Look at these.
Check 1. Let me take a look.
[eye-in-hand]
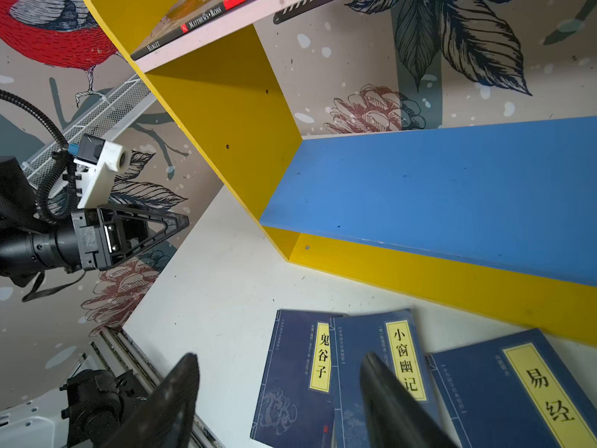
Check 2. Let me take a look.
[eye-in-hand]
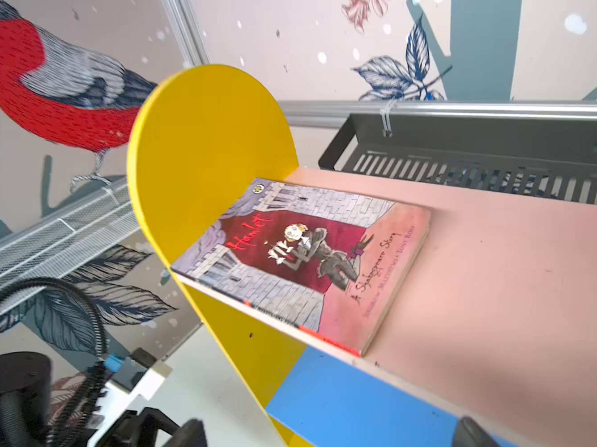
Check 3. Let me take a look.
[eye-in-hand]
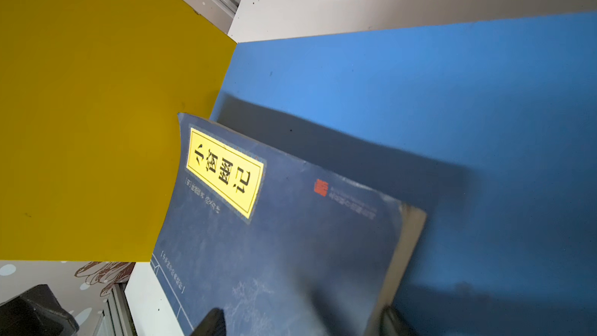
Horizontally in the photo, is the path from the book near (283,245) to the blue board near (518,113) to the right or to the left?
Right.
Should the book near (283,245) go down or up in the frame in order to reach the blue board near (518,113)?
Up.
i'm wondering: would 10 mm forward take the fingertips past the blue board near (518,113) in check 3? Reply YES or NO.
NO.
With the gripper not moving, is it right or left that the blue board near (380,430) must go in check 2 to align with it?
Left.
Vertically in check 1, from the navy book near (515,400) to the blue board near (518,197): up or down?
Up.
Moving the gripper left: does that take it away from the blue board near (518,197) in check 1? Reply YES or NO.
YES.
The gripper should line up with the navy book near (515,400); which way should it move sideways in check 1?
Right.
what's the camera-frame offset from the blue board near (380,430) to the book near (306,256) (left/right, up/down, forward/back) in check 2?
Left 86 mm, up 214 mm and back 154 mm.
